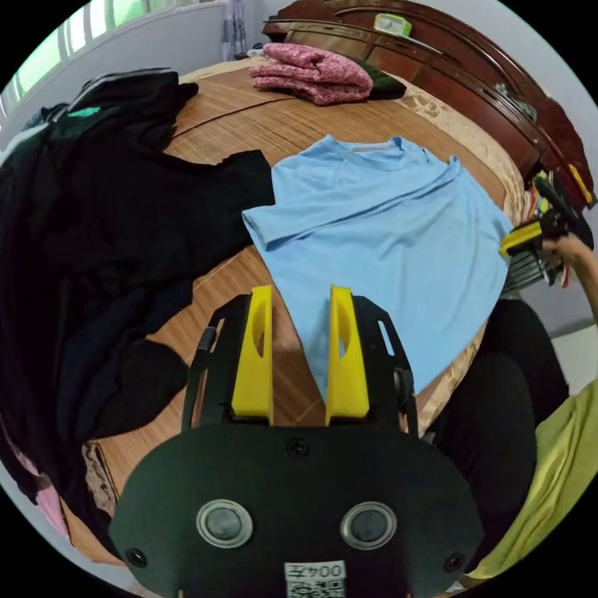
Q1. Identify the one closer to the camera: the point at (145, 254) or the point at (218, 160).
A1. Looks like the point at (145, 254).

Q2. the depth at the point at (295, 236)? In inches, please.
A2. Approximately 10.7 inches.

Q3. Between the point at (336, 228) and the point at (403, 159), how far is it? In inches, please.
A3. approx 12.1 inches

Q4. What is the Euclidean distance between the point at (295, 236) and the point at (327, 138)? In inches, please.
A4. I'd say 9.0 inches.

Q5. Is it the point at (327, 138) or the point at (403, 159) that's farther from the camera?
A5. The farther one is the point at (403, 159).

